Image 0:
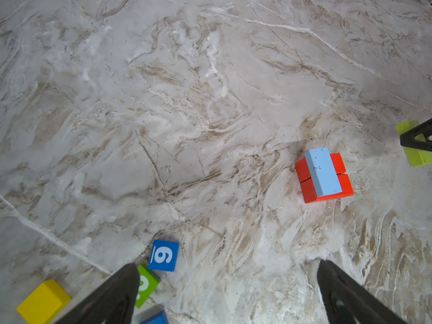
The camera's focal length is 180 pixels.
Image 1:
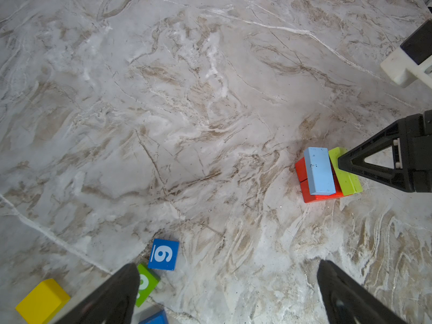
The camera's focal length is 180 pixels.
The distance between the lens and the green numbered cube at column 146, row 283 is 8 inches.
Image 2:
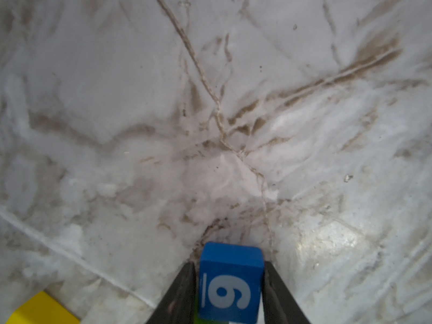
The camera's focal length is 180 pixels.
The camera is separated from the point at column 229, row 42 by 3 inches.
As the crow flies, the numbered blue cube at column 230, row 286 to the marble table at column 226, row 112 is 3 inches.
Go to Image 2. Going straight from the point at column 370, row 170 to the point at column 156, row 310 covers 4 inches.
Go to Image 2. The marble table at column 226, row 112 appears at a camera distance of 4 inches.
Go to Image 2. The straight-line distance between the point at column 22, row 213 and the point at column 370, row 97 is 8 inches.
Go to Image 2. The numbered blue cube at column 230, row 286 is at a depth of 3 inches.
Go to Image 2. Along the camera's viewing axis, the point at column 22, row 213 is 5 inches out.
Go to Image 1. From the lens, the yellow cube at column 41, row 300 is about 8 inches away.
